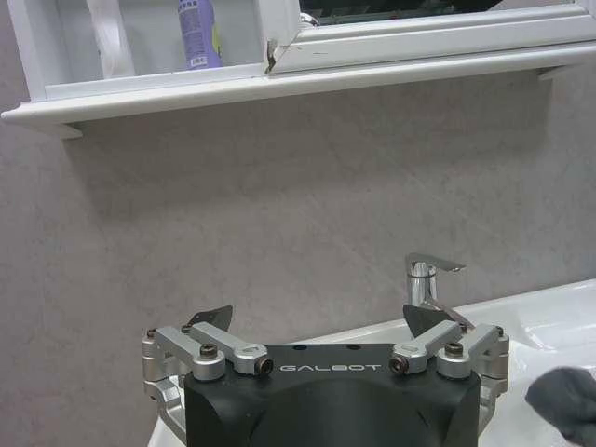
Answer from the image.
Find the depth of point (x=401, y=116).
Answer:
58.1 centimetres.
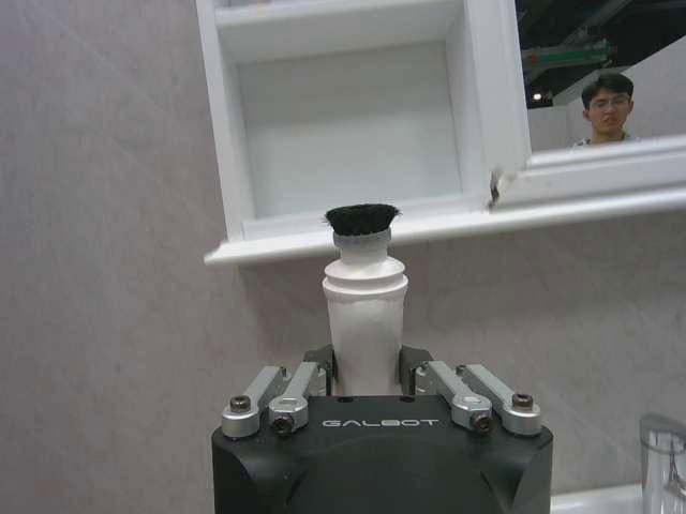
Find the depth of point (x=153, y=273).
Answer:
54.1 centimetres.
